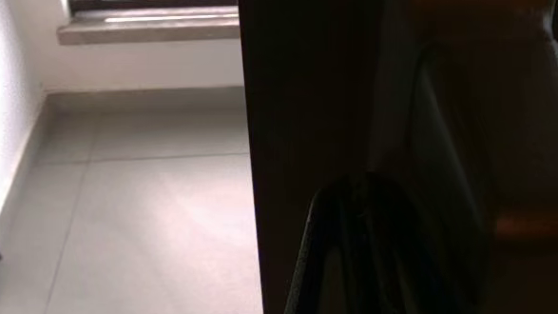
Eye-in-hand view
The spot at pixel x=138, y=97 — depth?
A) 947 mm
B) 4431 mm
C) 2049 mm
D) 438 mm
C
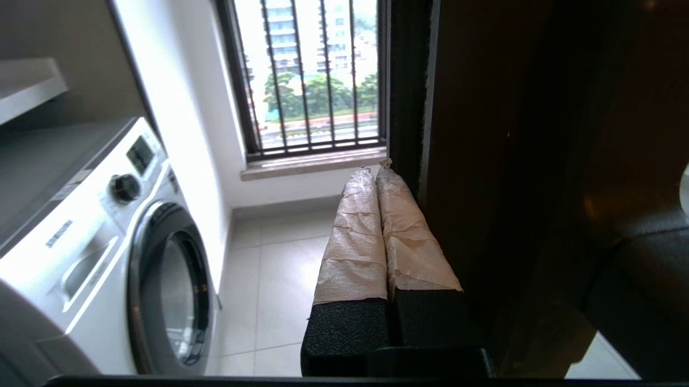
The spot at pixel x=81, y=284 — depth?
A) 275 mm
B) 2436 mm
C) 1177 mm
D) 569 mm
D
